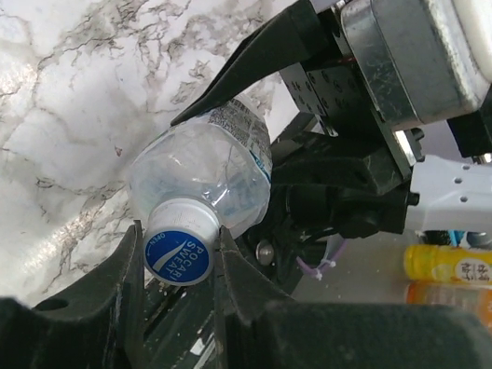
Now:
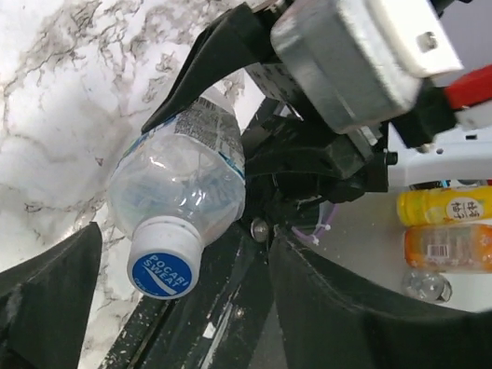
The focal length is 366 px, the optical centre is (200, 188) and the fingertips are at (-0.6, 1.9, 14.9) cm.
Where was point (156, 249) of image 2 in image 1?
[174, 227]
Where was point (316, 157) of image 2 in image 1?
[351, 169]
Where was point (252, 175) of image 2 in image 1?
[276, 184]
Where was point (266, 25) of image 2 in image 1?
[324, 23]
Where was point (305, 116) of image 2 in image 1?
[340, 131]
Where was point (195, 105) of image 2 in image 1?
[230, 104]
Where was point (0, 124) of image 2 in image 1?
[28, 94]
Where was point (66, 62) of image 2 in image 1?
[104, 49]
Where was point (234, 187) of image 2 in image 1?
[259, 188]
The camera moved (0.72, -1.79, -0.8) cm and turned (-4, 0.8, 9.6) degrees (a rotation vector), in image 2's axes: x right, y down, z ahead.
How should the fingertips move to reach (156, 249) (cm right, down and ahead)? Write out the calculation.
In image 1: (174, 227)
Lens distortion: small
Without the rotation = (174, 227) rotated by (4, -0.8, -9.6) degrees = (174, 206)
Parallax in y = 206 - 249 = -43 px
Pixels from centre = 206 - 188 = 18 px
Depth = (focal length * move down - pixels from centre * move ahead) / parallax = (366 * (-1.79) - 18 * (-0.8)) / (-43) = (-655.14 - (-14.4)) / (-43) = -640.74 / (-43) = 14.9 cm
Right of the camera = (x - centre x) * depth / focal length = (156 - 200) * 14.9 / 366 = -1.8 cm
Down from the camera = (y - centre y) * depth / focal length = (249 - 188) * 14.9 / 366 = 2.5 cm
Offset = (right, down, depth) - fingertips = (-1.8, 2.5, 14.9) - (-0.6, 1.9, 14.9) = (-1.2, 0.6, 0.0) cm
Would closing now pinch that exact spot? yes
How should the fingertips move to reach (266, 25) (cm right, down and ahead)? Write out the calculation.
In image 1: (324, 23)
Lens distortion: small
Without the rotation = (324, 23) rotated by (4, -0.8, -9.6) degrees = (290, -27)
Parallax in y = -27 - 25 = -52 px
Pixels from centre = -27 - 188 = -215 px
Depth = (focal length * move down - pixels from centre * move ahead) / parallax = (366 * (-1.79) - (-215) * (-0.8)) / (-52) = (-655.14 - 172) / (-52) = -827.14 / (-52) = 15.9 cm
Right of the camera = (x - centre x) * depth / focal length = (266 - 200) * 15.9 / 366 = 2.9 cm
Down from the camera = (y - centre y) * depth / focal length = (25 - 188) * 15.9 / 366 = -7.1 cm
Offset = (right, down, depth) - fingertips = (2.9, -7.1, 15.9) - (-0.6, 1.9, 14.9) = (3.5, -9.0, 1.0) cm
Would closing now pinch that exact spot? no
